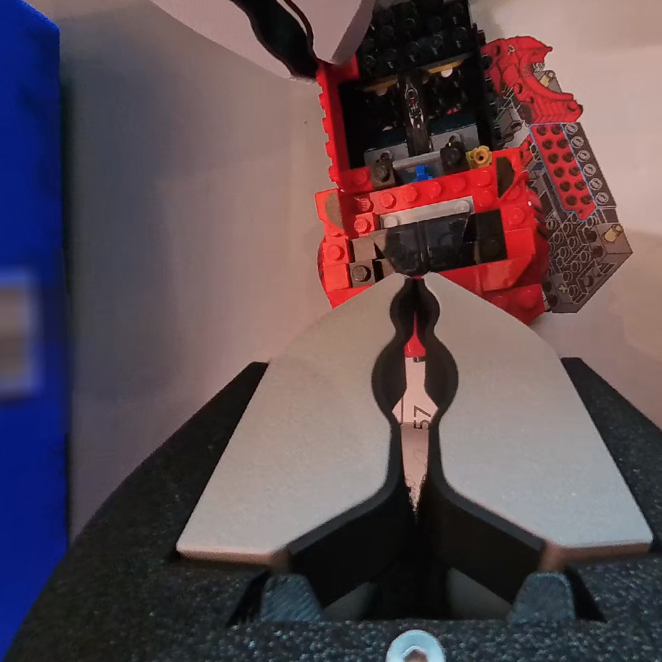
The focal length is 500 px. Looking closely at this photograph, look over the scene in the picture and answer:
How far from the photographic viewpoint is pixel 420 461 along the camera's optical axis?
177 millimetres

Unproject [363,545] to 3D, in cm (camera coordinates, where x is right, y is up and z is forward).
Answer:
(0.6, -3.0, 7.2)

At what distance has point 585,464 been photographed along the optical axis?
0.070m

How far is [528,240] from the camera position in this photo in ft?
0.435

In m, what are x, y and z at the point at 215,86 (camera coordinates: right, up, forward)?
(-0.043, 0.100, 0.212)

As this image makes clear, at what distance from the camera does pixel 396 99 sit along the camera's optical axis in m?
0.170

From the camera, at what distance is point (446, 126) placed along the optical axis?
0.165m

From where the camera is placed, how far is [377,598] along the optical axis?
0.175m

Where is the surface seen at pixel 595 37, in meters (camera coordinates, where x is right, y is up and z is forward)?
(0.089, 0.098, 0.151)

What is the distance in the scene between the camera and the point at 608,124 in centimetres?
14.9

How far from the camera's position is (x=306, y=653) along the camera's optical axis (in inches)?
2.09

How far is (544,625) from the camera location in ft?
0.164
